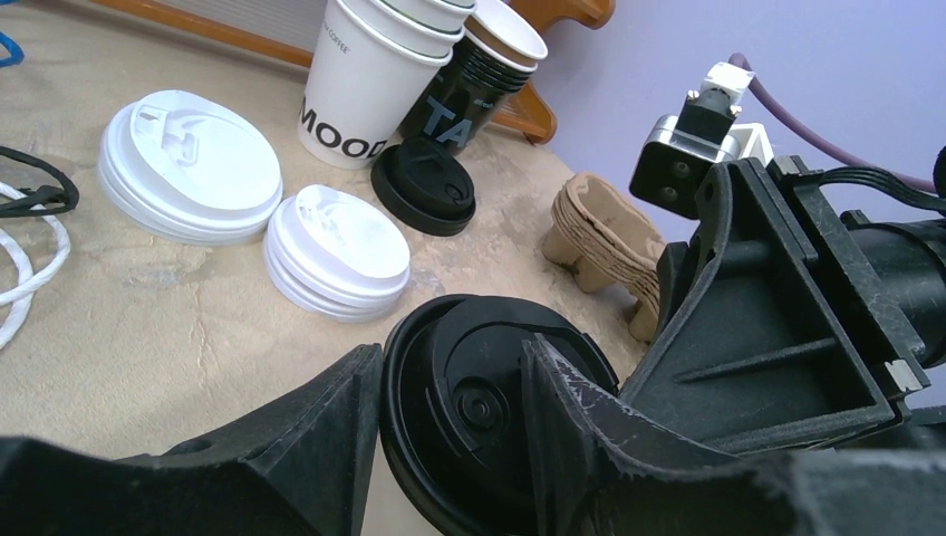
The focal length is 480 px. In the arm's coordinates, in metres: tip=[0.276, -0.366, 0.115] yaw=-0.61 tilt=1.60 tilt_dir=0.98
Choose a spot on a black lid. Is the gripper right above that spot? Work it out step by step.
Black lid: pixel (422, 183)
Going straight down, the gripper lands at: (455, 353)
Error right in the picture ≈ 0.015 m (measured parallel to the ground, though from here the point appears left of the landing spot)
Error up in the picture ≈ 0.216 m
Picture right, in the arm's axes = (cos(yaw), sin(yaw)) = (cos(-0.61), sin(-0.61)) = (0.820, -0.573)
Picture up, in the arm's axes = (-sin(yaw), cos(yaw)) = (0.573, 0.820)
Move = error right × picture right + error up × picture up = 0.015 × (0.820, -0.573) + 0.216 × (0.573, 0.820) = (0.136, 0.169) m
Goal = tip + move = (0.276, -0.366) + (0.136, 0.169) = (0.412, -0.197) m
Distance to move = √(0.136² + 0.169²) = 0.217 m
Lined up (within 0.02 m)? 0.217 ≥ 0.02, so no
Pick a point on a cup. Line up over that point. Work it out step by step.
Cup: pixel (369, 75)
Going straight down, the gripper lands at: (455, 353)
Error right in the picture ≈ -0.050 m
Error up in the picture ≈ 0.215 m
Picture right, in the arm's axes = (cos(yaw), sin(yaw)) = (cos(-0.61), sin(-0.61)) = (0.820, -0.573)
Picture up, in the arm's axes = (-sin(yaw), cos(yaw)) = (0.573, 0.820)
Move = error right × picture right + error up × picture up = -0.050 × (0.820, -0.573) + 0.215 × (0.573, 0.820) = (0.082, 0.205) m
Goal = tip + move = (0.276, -0.366) + (0.082, 0.205) = (0.358, -0.161) m
Distance to move = √(0.082² + 0.205²) = 0.221 m
Lined up before moving (within 0.02 m)? 0.221 ≥ 0.02, so no
